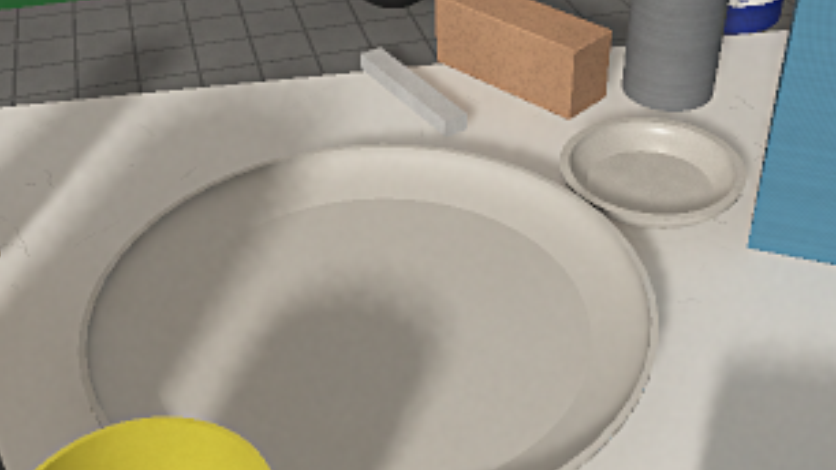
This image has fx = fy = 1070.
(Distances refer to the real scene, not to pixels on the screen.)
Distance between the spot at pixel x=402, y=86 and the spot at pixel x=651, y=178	12 centimetres
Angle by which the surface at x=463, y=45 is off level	90°
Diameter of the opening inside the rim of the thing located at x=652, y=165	6 centimetres
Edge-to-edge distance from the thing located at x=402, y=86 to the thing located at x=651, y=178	5 centimetres
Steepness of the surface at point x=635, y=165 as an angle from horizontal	1°
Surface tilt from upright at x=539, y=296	90°
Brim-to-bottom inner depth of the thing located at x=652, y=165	1 centimetre
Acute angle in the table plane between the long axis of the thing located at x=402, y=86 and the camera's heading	31°
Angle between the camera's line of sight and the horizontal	38°
